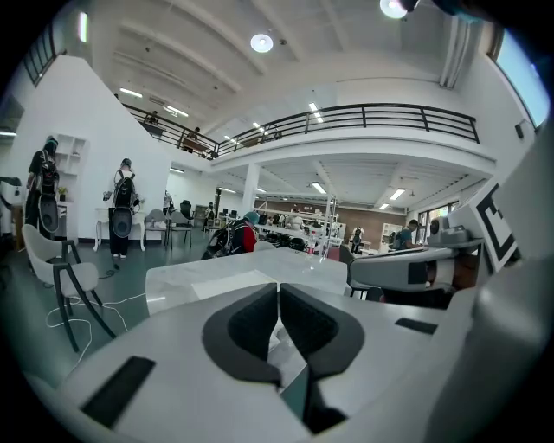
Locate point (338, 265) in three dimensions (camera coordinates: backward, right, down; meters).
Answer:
(-0.939, 0.486, 0.346)

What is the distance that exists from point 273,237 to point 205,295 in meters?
2.888

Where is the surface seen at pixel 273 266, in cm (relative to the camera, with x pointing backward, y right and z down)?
(-76.6, -1.6, 27.8)

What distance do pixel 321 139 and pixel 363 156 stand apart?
0.842m

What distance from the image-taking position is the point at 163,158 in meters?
2.175

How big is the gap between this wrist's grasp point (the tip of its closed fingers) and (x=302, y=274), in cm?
66.0

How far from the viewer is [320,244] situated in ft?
7.809

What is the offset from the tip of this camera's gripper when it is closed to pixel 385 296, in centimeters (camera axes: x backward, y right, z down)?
(-0.8, 12.3, 3.8)

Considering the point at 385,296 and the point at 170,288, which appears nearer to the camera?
the point at 385,296

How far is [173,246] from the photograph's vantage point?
97.55 inches

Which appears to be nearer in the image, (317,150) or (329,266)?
(329,266)

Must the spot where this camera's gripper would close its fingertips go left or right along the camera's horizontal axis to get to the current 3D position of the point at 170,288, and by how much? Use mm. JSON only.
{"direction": "left", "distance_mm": 386}

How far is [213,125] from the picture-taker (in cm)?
490.8

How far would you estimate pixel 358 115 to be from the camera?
2.029m

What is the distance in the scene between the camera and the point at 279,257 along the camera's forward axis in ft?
3.202

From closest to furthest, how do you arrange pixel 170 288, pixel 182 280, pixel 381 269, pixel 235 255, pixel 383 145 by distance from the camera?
pixel 381 269
pixel 170 288
pixel 182 280
pixel 235 255
pixel 383 145

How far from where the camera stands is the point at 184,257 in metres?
2.142

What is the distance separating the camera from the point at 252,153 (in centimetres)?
322.1

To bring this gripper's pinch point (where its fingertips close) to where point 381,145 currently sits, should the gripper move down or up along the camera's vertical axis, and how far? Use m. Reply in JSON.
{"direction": "up", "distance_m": 1.323}

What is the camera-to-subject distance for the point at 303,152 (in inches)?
97.14

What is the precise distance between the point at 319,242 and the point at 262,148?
256.9 centimetres

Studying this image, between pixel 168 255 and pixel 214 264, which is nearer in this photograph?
pixel 214 264

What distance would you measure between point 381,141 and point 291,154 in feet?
5.728

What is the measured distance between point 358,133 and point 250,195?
8.819 ft

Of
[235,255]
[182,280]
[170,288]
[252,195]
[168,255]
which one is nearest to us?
[170,288]

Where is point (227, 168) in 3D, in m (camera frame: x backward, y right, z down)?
(-3.921, -1.597, -1.712)

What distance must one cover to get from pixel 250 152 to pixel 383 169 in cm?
340.4
